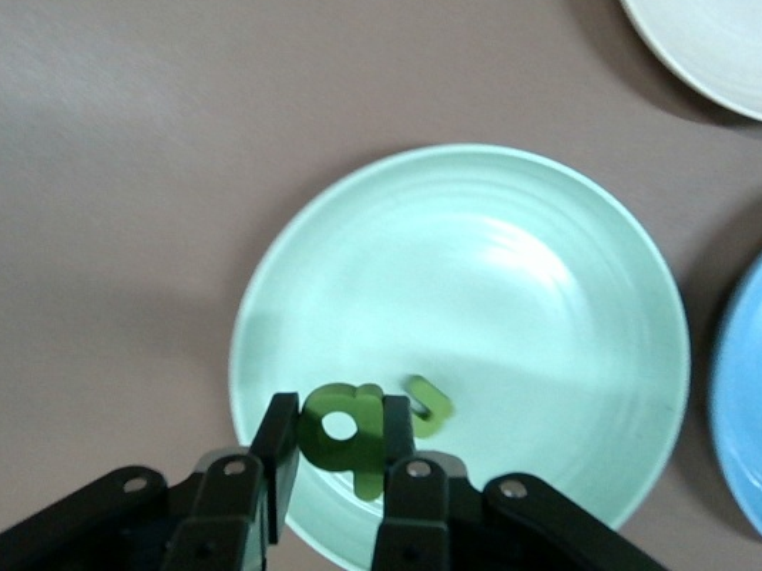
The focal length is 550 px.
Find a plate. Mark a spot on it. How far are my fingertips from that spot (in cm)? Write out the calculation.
Where the fingertips would meet: at (340, 444), depth ≈ 16.4 cm
Plate: at (476, 268), depth ≈ 25.5 cm
Forward = object depth - fingertip depth = 25.5 - 16.4 = 9.1 cm
Right of the fingertips ≈ 5.7 cm
Down from the fingertips ≈ -4.7 cm
Straight-line distance = sqrt(forward^2 + right^2 + down^2) = sqrt(9.1^2 + 5.7^2 + (-4.7)^2) = 11.7 cm
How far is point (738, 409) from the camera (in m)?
0.26
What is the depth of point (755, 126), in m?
0.26
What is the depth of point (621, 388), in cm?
25.6
